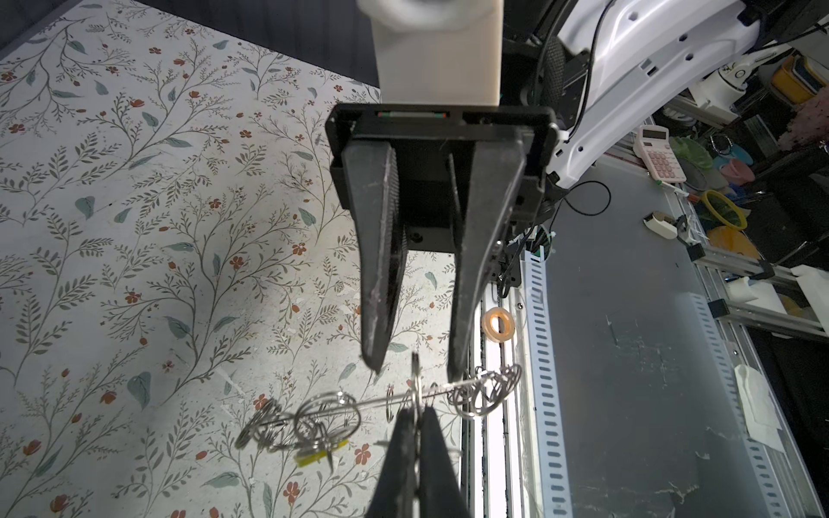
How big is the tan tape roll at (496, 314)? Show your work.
Real span: about 5.0 cm
Opposite edges: (484, 332), (513, 317)
Apparent span = sqrt((513 - 484)^2 + (332 - 317)^2) = 33 px
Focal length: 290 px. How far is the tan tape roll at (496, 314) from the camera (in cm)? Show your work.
Distance = focal length * real span / apparent span = 290 * 5.0 / 33 = 43.9 cm
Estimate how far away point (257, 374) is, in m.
0.326
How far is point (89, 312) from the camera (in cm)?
30.9
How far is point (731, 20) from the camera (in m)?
0.252
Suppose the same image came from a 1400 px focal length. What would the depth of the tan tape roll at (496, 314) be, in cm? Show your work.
Distance = focal length * real span / apparent span = 1400 * 5.0 / 33 = 212.1 cm
